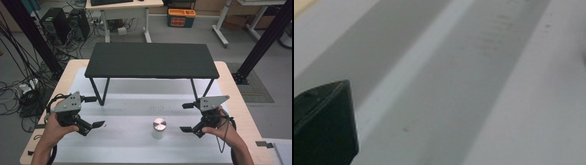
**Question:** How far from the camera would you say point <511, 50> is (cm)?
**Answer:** About 29.1 centimetres.

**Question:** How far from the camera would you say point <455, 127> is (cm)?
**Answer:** About 24.9 centimetres.

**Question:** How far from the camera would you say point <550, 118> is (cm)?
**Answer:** About 23.8 centimetres.

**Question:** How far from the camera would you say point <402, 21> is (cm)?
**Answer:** About 34.9 centimetres.

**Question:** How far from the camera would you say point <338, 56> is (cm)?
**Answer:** About 32.7 centimetres.

